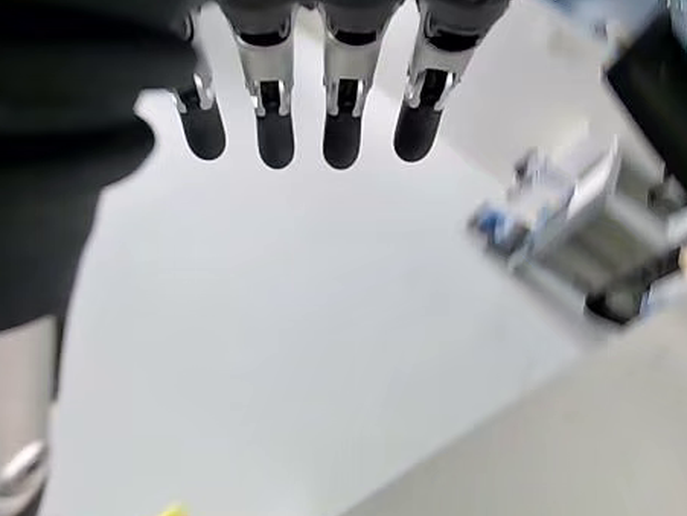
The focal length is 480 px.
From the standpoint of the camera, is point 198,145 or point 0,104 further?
point 198,145

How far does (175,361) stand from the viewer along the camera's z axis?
67.8cm

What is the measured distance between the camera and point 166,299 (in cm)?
73.3

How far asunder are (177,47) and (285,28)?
0.090 metres

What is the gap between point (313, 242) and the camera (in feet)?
3.250

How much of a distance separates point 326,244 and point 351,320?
0.187m

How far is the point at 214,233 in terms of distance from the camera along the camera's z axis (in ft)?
2.842

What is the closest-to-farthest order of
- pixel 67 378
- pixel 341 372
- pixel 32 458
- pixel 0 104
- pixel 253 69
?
pixel 0 104 < pixel 32 458 < pixel 253 69 < pixel 67 378 < pixel 341 372

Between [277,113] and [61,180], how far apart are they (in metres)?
0.137

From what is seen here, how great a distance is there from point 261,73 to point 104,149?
113 millimetres

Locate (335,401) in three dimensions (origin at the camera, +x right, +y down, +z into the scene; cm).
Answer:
(-1.3, 22.8, 77.5)

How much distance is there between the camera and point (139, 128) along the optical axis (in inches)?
2.38

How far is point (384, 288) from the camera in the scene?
1.013m

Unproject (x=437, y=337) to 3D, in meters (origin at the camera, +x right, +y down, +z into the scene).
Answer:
(0.190, 0.160, 1.001)

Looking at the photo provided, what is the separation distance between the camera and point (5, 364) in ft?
0.205

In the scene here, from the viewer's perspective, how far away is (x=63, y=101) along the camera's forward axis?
50mm

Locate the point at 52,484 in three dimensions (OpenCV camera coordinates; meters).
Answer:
(-0.327, 0.255, 0.526)

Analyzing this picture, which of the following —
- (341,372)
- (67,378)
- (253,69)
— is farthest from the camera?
(341,372)

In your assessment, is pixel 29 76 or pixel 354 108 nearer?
pixel 29 76

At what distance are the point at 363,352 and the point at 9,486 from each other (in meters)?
0.814

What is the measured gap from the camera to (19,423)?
6.8 cm

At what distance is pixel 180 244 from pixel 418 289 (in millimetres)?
523

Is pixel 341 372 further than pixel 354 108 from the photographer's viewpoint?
Yes
